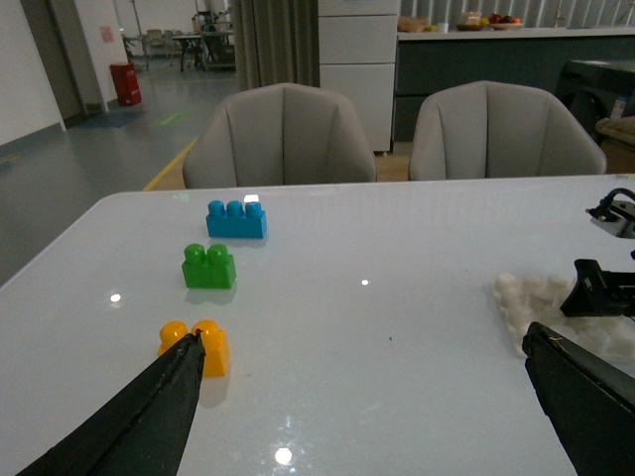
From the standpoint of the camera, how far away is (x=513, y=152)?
38.36 inches

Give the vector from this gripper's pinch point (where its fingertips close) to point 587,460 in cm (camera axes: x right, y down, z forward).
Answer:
(4.6, 2.3, -2.2)

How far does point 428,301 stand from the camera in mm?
509

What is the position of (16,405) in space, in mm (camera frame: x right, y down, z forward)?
(-307, 164, 400)

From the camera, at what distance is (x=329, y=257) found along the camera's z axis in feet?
2.022

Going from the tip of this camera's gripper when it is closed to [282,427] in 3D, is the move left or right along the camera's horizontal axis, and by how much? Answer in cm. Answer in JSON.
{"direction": "left", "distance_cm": 4.1}

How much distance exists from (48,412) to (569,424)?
463mm

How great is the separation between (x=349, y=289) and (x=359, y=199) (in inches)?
12.12

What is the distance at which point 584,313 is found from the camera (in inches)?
17.00

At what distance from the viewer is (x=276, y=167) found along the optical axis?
104.3 cm

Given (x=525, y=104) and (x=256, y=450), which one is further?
(x=525, y=104)

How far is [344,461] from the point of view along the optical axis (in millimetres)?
335

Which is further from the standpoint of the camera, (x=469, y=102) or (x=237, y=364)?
(x=469, y=102)

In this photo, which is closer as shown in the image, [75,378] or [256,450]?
[256,450]

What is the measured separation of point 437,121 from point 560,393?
3.196ft

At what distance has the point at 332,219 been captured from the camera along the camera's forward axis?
0.731 m

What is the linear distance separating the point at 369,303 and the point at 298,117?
25.25 inches

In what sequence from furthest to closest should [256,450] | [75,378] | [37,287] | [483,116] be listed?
[483,116] → [37,287] → [75,378] → [256,450]

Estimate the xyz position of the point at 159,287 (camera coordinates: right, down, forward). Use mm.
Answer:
(-225, 62, 562)

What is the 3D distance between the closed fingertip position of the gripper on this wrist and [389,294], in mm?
439

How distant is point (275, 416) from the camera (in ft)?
1.232

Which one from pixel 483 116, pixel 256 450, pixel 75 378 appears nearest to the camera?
pixel 256 450

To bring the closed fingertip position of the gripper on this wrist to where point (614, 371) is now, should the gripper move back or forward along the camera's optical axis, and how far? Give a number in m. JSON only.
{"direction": "back", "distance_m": 0.023}

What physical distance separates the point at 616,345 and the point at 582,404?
1.438 feet

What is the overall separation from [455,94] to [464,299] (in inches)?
26.25

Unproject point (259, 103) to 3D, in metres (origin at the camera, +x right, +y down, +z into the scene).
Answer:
(-0.148, -0.358, 1.008)

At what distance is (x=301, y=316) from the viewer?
497mm
